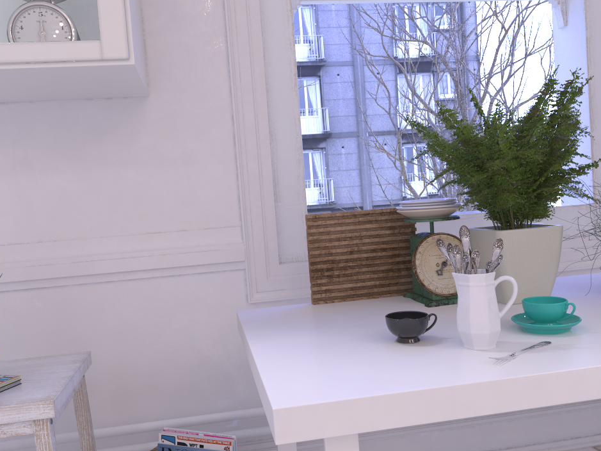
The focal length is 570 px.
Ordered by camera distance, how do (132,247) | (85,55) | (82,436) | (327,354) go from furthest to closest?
(132,247) → (82,436) → (85,55) → (327,354)

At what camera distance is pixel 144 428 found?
5.42 feet

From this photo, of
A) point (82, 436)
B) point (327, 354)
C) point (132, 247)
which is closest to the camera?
point (327, 354)

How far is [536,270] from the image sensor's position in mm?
1293

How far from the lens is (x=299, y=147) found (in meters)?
1.81

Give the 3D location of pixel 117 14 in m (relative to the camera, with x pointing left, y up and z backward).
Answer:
(0.42, 0.48, -1.29)

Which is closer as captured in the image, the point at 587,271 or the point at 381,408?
the point at 381,408

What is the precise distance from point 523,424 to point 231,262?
44.8 inches

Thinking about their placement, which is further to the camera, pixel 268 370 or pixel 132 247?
pixel 132 247

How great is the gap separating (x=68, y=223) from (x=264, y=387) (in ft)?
3.47

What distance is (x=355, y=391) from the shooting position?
80 cm

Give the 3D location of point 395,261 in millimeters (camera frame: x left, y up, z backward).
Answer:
(-255, -97, -1524)

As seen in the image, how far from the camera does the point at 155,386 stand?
1.72m

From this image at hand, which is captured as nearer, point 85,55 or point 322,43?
point 85,55

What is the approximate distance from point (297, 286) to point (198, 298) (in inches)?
12.1

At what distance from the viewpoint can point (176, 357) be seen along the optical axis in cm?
173

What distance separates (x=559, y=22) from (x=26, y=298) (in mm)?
2036

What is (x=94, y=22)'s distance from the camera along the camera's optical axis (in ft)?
4.21

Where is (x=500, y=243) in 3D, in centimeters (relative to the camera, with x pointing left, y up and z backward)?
(-35, -3, -99)

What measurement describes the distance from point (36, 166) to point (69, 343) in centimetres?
53

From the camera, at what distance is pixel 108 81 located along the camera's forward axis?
1.46 m

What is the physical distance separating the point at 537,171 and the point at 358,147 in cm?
403

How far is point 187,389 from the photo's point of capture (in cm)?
174
